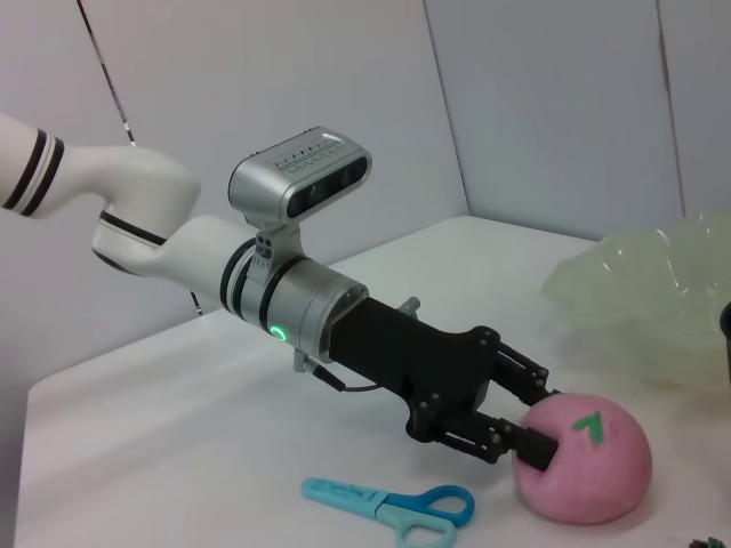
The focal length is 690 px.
Let me know the depth of the spot at pixel 467,399. Measure in millimeters. Leave out the unit.
377

Of the spot at pixel 85,51 and the spot at pixel 344,432, which lies nearer to the camera?
spot at pixel 344,432

What's the depth of the spot at pixel 441,356 in this frame (millimeters)? Leave out the unit.
391

What's the distance between the spot at pixel 673,327 and the spot at pixel 441,356 (millimeters)? Leave out the unit.
228

What is the depth value of the spot at pixel 111,273 (millimeters)? Leave out the unit.
830

What's the distance to the spot at pixel 673,327 from the camera position (millimeters)? Leave out the unit.
522

